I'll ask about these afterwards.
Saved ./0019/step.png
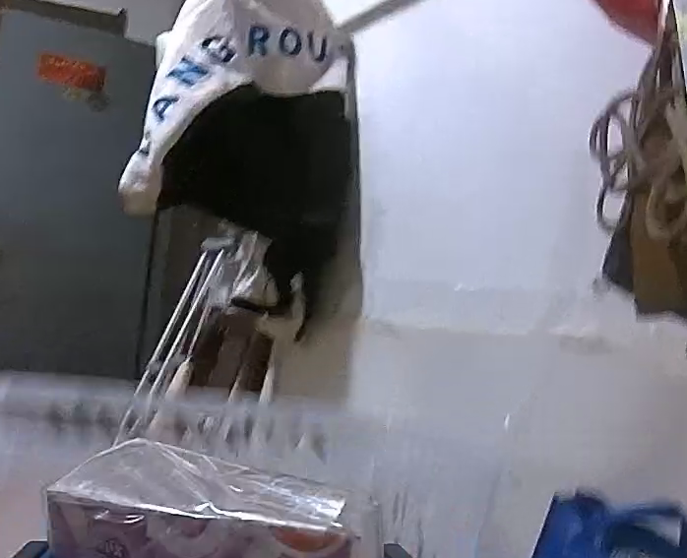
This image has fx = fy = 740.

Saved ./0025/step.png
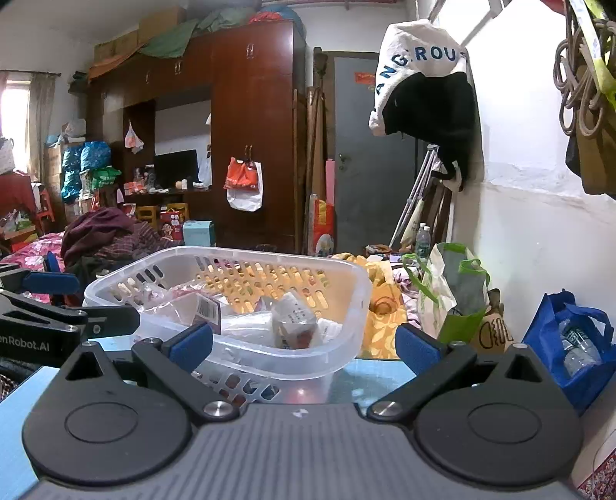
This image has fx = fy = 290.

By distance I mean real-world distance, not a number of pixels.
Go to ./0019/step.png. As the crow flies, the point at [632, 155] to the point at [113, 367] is 2.42 meters.
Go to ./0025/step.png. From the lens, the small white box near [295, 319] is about 0.25 meters away.
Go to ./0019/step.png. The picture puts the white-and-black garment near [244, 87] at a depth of 1.48 meters.
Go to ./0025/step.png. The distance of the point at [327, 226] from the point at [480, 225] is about 1.67 meters.
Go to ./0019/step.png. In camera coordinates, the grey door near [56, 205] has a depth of 2.65 meters.
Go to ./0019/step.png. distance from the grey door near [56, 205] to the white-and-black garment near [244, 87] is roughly 1.47 meters
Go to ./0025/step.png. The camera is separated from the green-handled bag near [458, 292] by 0.67 meters.
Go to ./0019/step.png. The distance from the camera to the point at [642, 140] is 0.73 meters.
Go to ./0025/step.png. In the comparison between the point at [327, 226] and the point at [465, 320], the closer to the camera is the point at [465, 320].
